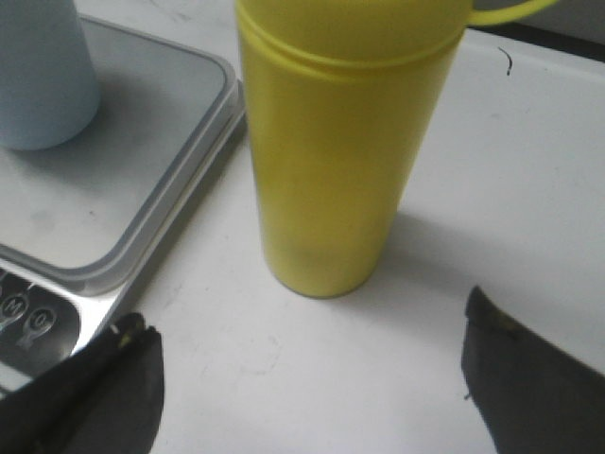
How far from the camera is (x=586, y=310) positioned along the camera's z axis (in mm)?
232

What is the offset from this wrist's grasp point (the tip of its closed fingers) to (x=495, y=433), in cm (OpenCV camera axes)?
(3.9, 1.4, -1.7)

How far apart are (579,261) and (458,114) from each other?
11.3 cm

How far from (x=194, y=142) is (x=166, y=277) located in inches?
2.76

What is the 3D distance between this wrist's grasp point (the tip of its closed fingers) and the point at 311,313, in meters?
0.113

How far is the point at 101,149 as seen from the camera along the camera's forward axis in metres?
0.232

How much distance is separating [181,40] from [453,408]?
0.945 ft

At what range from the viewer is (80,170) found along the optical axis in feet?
0.739

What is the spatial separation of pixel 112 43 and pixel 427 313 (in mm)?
230

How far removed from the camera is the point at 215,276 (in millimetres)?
237

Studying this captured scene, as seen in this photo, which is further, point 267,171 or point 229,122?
point 229,122

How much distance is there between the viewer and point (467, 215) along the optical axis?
0.260 meters

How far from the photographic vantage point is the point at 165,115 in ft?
0.803

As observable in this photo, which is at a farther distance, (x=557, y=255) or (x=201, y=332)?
(x=557, y=255)

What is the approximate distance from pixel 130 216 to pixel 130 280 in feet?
0.098

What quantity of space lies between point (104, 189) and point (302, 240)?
101 mm

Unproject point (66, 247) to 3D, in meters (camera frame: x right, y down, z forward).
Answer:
(-0.102, 0.014, 0.205)

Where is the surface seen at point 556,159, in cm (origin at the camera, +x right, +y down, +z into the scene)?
(15.4, -3.4, 28.2)

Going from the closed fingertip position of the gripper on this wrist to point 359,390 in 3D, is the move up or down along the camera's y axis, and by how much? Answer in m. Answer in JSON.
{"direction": "down", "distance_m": 0.046}

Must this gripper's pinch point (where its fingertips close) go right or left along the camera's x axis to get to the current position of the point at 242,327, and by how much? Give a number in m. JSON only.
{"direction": "left", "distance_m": 0.030}

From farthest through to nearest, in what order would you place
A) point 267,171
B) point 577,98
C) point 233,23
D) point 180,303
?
point 233,23 > point 577,98 > point 180,303 > point 267,171

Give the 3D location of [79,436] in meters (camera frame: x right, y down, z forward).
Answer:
(-0.037, 0.038, 0.080)

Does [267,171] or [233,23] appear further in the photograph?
[233,23]

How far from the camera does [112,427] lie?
3.63 inches

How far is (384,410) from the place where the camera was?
20.5 cm

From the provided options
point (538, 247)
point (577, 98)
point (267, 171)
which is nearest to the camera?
point (267, 171)

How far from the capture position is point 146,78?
0.846ft
